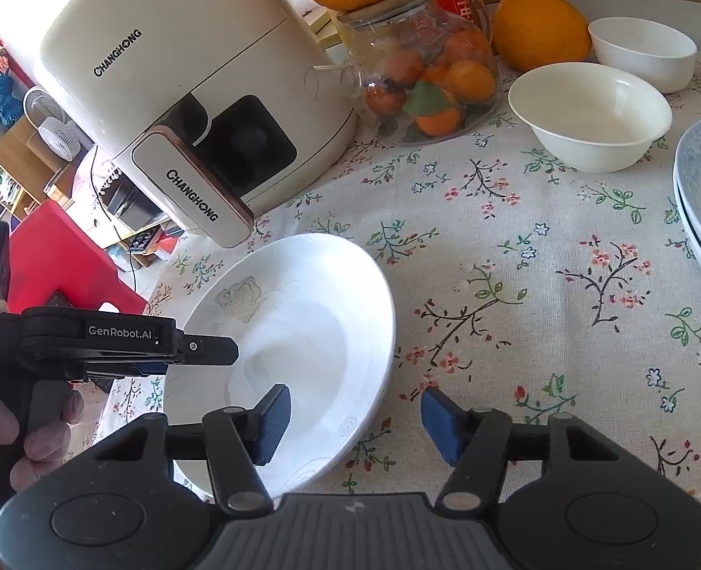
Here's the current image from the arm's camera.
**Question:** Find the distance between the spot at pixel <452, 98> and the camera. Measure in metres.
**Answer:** approximately 0.256 m

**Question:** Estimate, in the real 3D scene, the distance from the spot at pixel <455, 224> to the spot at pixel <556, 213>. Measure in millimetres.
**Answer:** approximately 65 mm

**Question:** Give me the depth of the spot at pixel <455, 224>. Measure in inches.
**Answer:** approximately 8.9 in

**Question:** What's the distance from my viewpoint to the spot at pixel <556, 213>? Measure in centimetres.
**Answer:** approximately 19.1 cm

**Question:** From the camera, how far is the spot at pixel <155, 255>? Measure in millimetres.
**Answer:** approximately 1144 mm

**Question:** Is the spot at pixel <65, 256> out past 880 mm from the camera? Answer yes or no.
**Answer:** no

